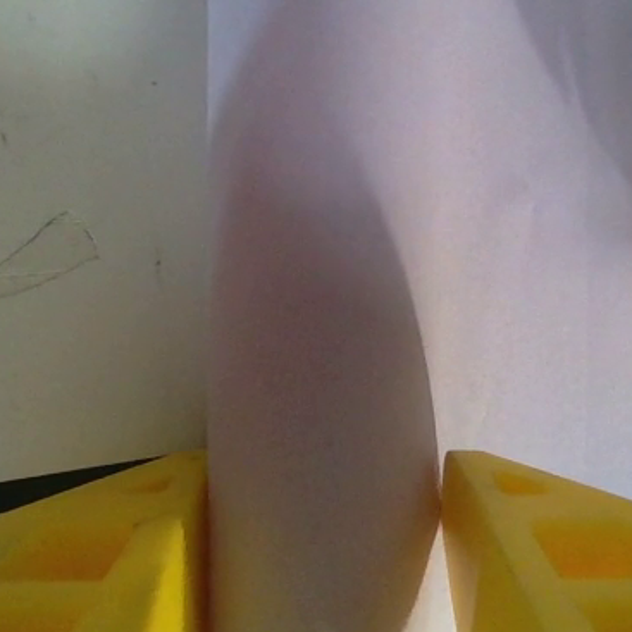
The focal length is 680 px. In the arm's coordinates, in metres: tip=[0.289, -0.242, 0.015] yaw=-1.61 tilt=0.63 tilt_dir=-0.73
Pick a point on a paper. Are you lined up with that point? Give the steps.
Paper: at (460, 23)
Where the gripper would land if lowered vertically: (332, 482)
Gap right in the picture ≈ 0.024 m
Gap up in the picture ≈ 0.068 m
Picture right, in the arm's axes = (cos(yaw), sin(yaw)) = (cos(-1.61), sin(-1.61)) = (-0.039, -0.999)
Picture up, in the arm's axes = (-sin(yaw), cos(yaw)) = (0.999, -0.039)
Move = gap right × picture right + gap up × picture up = 0.024 × (-0.039, -0.999) + 0.068 × (0.999, -0.039) = (0.067, -0.027) m
New position = tip + move = (0.289, -0.242) + (0.067, -0.027) = (0.356, -0.269) m
Length of the move = √(0.067² + (-0.027)²) = 0.072 m
Lined up (within 0.02 m)? 0.072 ≥ 0.02, so no
